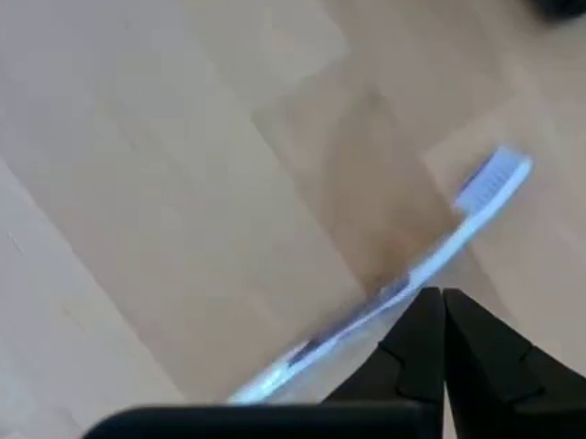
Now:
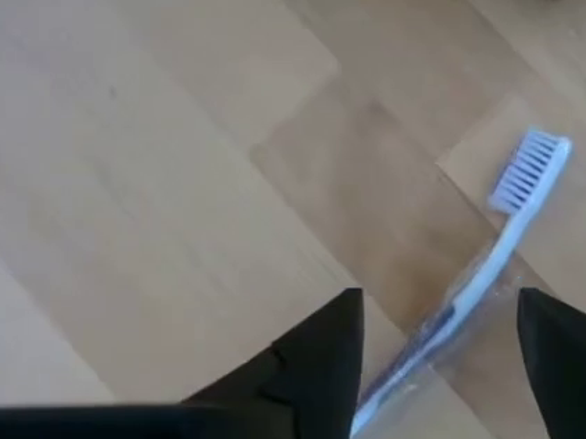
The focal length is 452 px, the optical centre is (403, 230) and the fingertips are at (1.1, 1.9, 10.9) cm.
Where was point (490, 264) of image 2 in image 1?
[445, 250]
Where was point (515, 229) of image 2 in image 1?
[471, 227]
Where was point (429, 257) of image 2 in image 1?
[397, 235]
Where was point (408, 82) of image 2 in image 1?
[407, 80]
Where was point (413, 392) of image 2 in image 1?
[363, 338]
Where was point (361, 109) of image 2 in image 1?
[362, 96]
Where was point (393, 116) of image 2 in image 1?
[389, 108]
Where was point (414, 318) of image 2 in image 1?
[375, 281]
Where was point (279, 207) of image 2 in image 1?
[276, 171]
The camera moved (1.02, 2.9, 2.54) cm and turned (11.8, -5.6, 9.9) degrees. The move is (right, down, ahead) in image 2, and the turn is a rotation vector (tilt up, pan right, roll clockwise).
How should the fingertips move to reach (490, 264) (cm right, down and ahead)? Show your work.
Same point in image 1: (445, 250)
Lens distortion: small
With the camera's turn undone = (445, 250) rotated by (-11.8, 5.6, -9.9) degrees = (503, 334)
Parallax in y = 334 - 264 = 70 px
Pixels from centre = 334 - 230 = 104 px
Depth = (focal length · move down - pixels from centre · move ahead) / parallax = (452 · 2.9 - 104 · 2.54) / 70 = (1310.8 - 264.16) / 70 = 1046.64 / 70 = 15.0 cm
Right of the camera = (x - centre x) · depth / focal length = (490 - 403) · 15.0 / 452 = 2.9 cm
Down from the camera = (y - centre y) · depth / focal length = (264 - 230) · 15.0 / 452 = 1.1 cm
Offset = (right, down, depth) - fingertips = (2.9, 1.1, 15.0) - (1.1, 1.9, 10.9) = (1.8, -0.8, 4.1) cm
Between the fingers? no
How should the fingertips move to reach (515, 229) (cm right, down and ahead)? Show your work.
Same point in image 1: (471, 227)
Lens distortion: small
With the camera's turn undone = (471, 227) rotated by (-11.8, 5.6, -9.9) degrees = (525, 306)
Parallax in y = 306 - 229 = 77 px
Pixels from centre = 306 - 230 = 76 px
Depth = (focal length · move down - pixels from centre · move ahead) / parallax = (452 · 2.9 - 76 · 2.54) / 77 = (1310.8 - 193.04) / 77 = 1117.76 / 77 = 14.5 cm
Right of the camera = (x - centre x) · depth / focal length = (515 - 403) · 14.5 / 452 = 3.6 cm
Down from the camera = (y - centre y) · depth / focal length = (229 - 230) · 14.5 / 452 = 0.0 cm
Offset = (right, down, depth) - fingertips = (3.6, 0.0, 14.5) - (1.1, 1.9, 10.9) = (2.5, -1.9, 3.6) cm
Between the fingers? no
